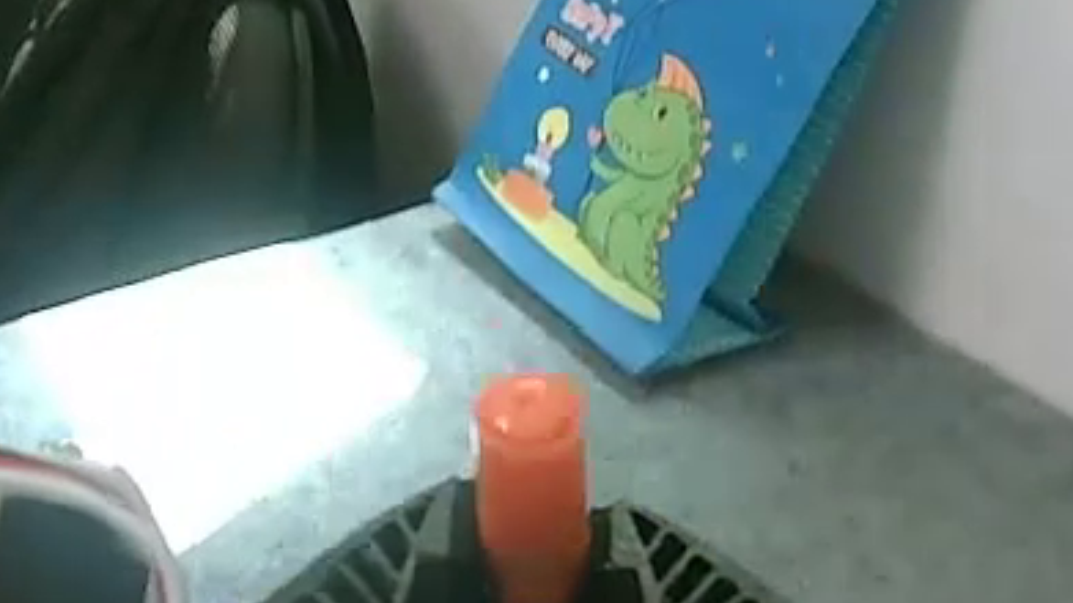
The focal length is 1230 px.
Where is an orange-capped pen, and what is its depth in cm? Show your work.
Pixel: (528, 500)
Opposite edges: (475, 497), (585, 494)
Size in pixels = √((585 − 475)² + (497 − 494)²) = 110 px
Real size ≈ 1.1 cm
Depth = focal length × real size / size in pixels = 1230 × 1.1 / 110 = 12.3 cm
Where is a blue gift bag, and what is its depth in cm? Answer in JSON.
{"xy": [714, 64], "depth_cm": 54.6}
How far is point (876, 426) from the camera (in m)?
0.513
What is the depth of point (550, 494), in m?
0.120
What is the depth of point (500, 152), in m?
0.635
